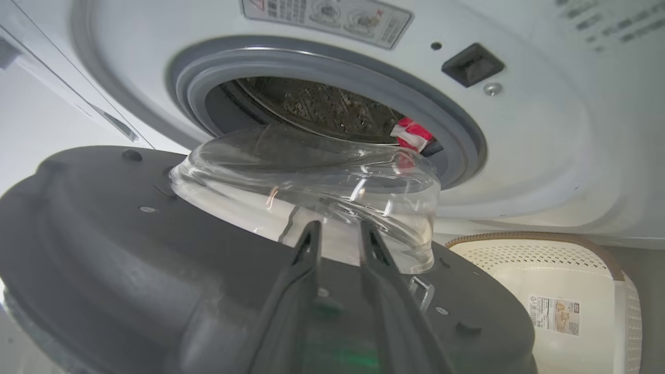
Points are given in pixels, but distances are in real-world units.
the spot at pixel (562, 274) ↔ the spot at pixel (580, 256) distance - 0.051 meters.
measured depth of the spot at pixel (559, 312) - 0.457 meters.
estimated 3D distance, the spot at pixel (149, 16) to the spot at pixel (600, 315) - 0.712 meters.
the spot at pixel (600, 315)/the spot at pixel (149, 16) farther from lens - The spot at pixel (600, 315).
measured depth of the spot at pixel (580, 256) - 0.426 meters.
distance from the spot at pixel (559, 312) to the spot at pixel (588, 339) - 0.058 meters.
depth reading for the spot at pixel (562, 274) - 0.459 meters.
